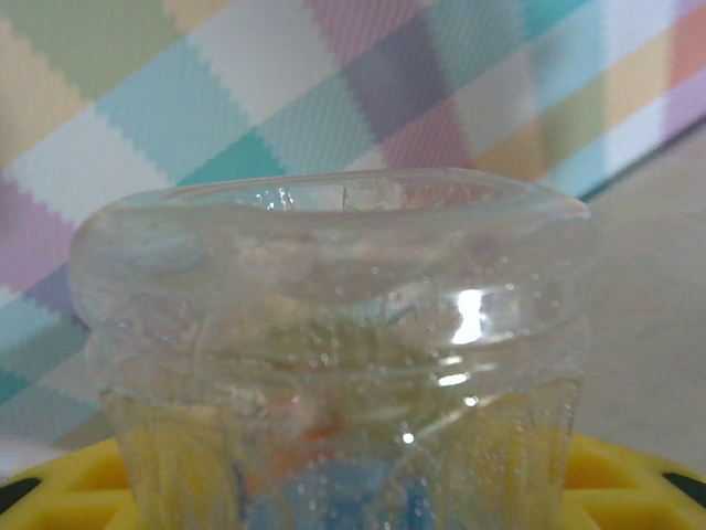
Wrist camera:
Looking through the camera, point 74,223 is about 36.8 centimetres away.
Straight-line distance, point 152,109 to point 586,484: 36.2 centimetres.
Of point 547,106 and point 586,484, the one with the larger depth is point 547,106.
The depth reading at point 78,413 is 51.2 centimetres.
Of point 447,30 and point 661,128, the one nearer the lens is point 447,30.
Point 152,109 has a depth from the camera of 33.5 centimetres.
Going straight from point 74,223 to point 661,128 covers 70.0 centimetres.
